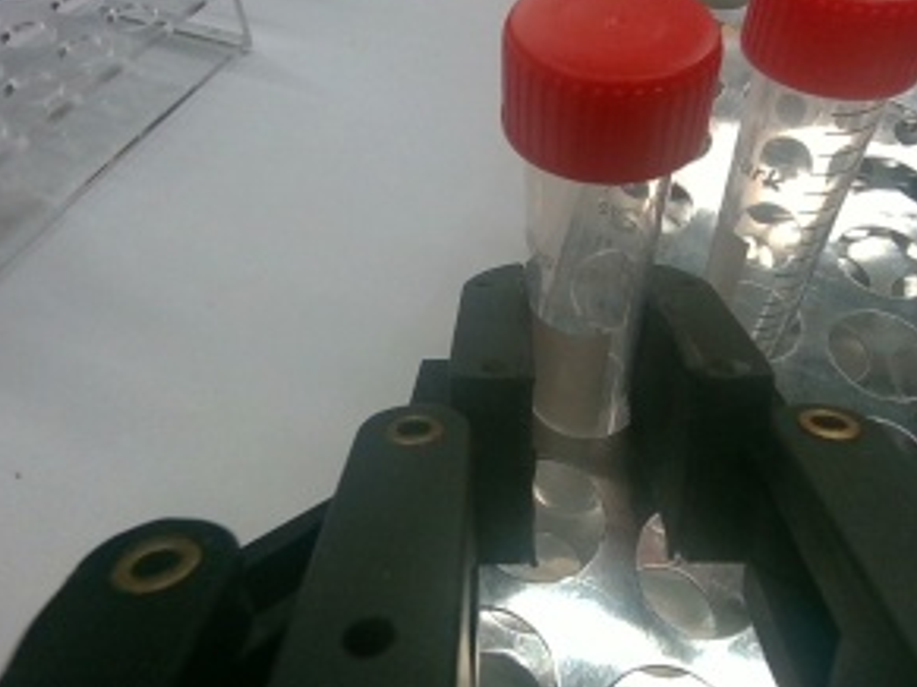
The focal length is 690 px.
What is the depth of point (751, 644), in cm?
8.1
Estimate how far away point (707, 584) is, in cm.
8.1
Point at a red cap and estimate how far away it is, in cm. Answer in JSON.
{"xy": [612, 39], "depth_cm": 6.2}
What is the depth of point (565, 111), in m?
0.062
